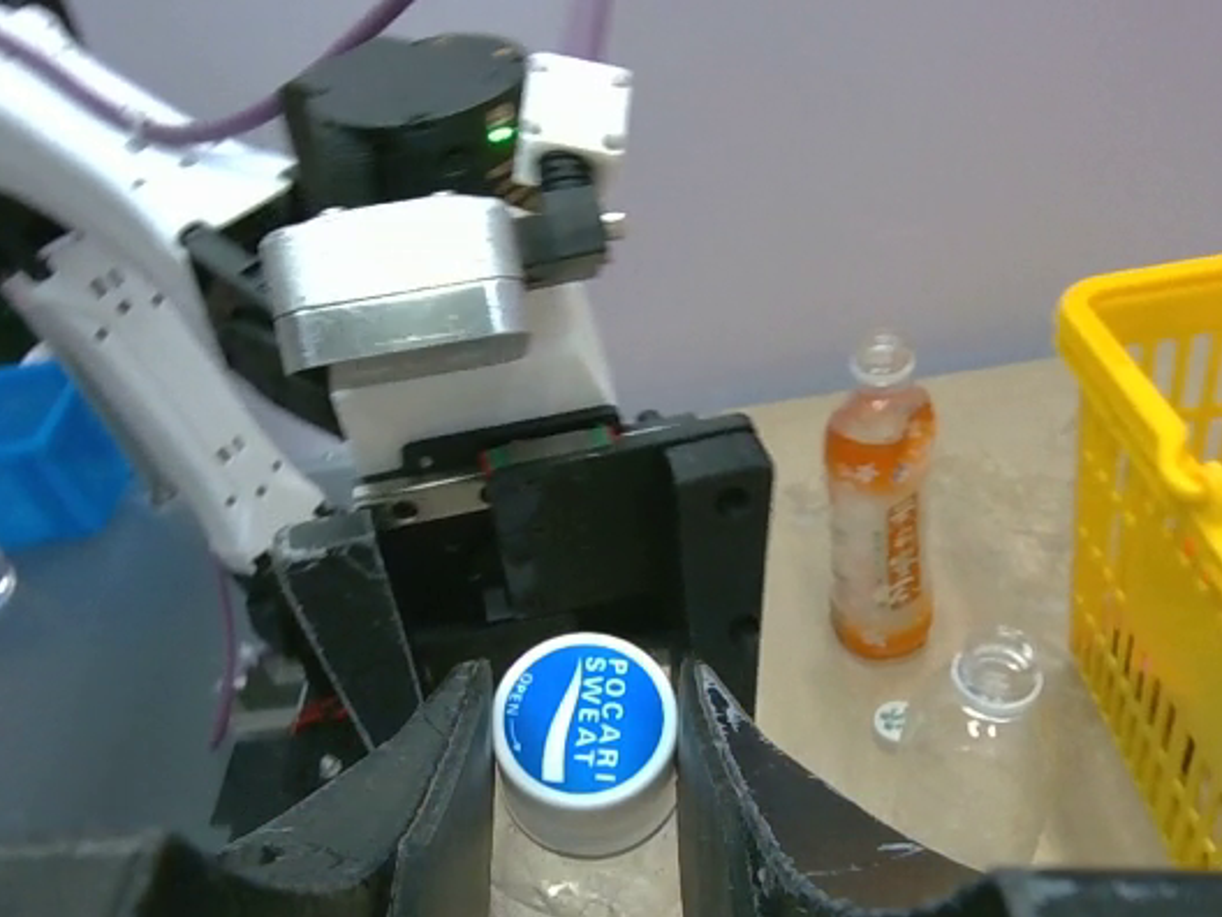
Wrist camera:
A time-of-flight sensor at the camera times light round trips. Which gives the shorter round trip: the bottle seen at (880, 434) or the blue-faced white cap seen at (586, 705)?
Answer:
the blue-faced white cap
Using a heat-style depth colormap where near is light and far is dark, would the bottle seen at (880, 434) or the blue-faced white cap seen at (586, 705) be the lighter patch? Answer the blue-faced white cap seen at (586, 705) or the bottle seen at (880, 434).
Answer:
the blue-faced white cap
If the image centre were the origin and the x-axis pointed right, would the bottle seen at (880, 434)'s x value be negative or positive?
Answer:
positive
Horizontally in the camera view, the space between the bottle seen at (880, 434) and the blue-faced white cap seen at (586, 705) lies on which side of the bottle seen at (880, 434), left or right?
Answer:
left
